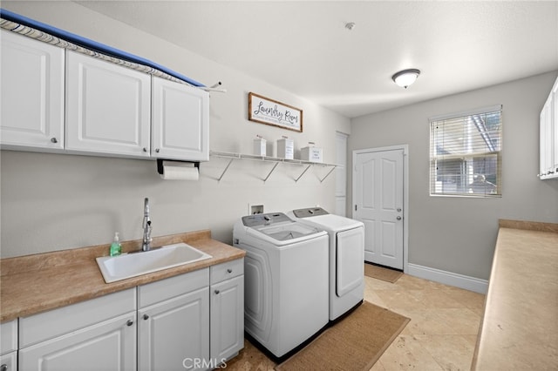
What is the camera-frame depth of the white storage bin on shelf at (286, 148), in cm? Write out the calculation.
Opposite edges: (285, 136), (285, 159)
Actual size across the view ≈ 25.8 cm
Size in the image = 159 - 136 = 23 px
Focal length ≈ 230 px
Distance = focal length × actual size / size in the image = 230 × 25.8 / 23 = 258.0 cm
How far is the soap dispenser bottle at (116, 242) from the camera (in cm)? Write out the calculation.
Opposite edges: (115, 232), (115, 256)
Actual size across the view ≈ 17.0 cm
Size in the image = 256 - 232 = 24 px
Distance = focal length × actual size / size in the image = 230 × 17.0 / 24 = 162.9 cm
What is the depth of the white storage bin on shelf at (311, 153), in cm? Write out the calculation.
Opposite edges: (300, 152), (323, 152)
Actual size across the view ≈ 29.2 cm
Size in the image = 323 - 300 = 23 px
Distance = focal length × actual size / size in the image = 230 × 29.2 / 23 = 292.0 cm
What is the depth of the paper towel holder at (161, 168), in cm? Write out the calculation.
Opposite edges: (156, 166), (199, 168)
Actual size across the view ≈ 33.3 cm
Size in the image = √((199 - 156)² + (168 - 166)²) = 43 px
Distance = focal length × actual size / size in the image = 230 × 33.3 / 43 = 178.1 cm
